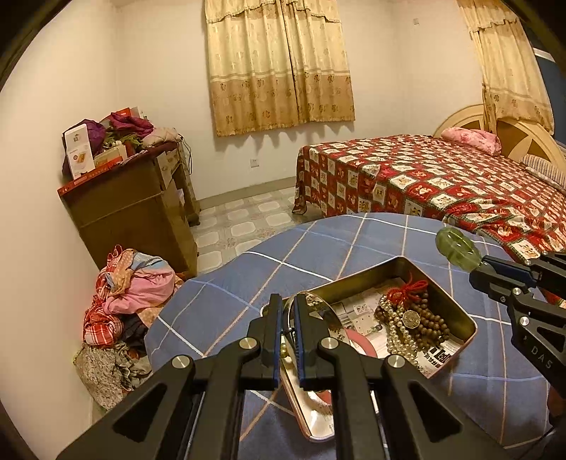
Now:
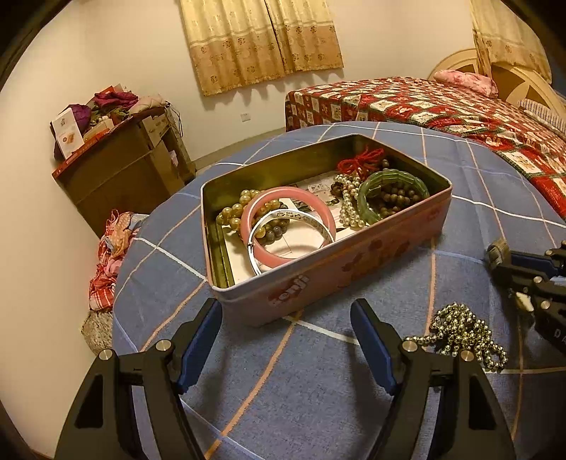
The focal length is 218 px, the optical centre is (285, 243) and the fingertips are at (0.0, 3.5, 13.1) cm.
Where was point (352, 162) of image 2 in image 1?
[400, 291]
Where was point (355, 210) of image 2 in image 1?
[402, 343]
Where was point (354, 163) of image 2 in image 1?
[402, 294]
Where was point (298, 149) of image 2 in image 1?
[351, 275]
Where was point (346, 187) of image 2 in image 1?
[392, 317]
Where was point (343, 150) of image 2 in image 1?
[386, 269]
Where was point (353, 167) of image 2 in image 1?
[400, 297]
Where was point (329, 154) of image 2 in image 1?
[375, 276]
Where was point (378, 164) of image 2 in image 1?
[419, 294]
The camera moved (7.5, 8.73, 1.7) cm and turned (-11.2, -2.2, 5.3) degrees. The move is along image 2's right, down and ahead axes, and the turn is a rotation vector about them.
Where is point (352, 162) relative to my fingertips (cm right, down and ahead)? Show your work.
Match in image 1: (400, 291)
Lens distortion: too large to triangulate
Depth by eye: about 21.2 cm
Right of the camera: about 7.1 cm
Down from the camera: about -8.6 cm
Offset = (right, down, depth) - fingertips = (7.1, -8.6, 21.2) - (0.0, 3.5, 13.1) = (7.1, -12.1, 8.1) cm
Between the fingers? no
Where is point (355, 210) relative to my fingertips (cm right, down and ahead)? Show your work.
Match in image 1: (402, 343)
Lens distortion: too large to triangulate
Depth by eye: about 19.6 cm
Right of the camera: about 6.6 cm
Down from the camera: about -3.2 cm
Offset = (right, down, depth) - fingertips = (6.6, -3.2, 19.6) - (0.0, 3.5, 13.1) = (6.6, -6.7, 6.5) cm
Between the fingers? no
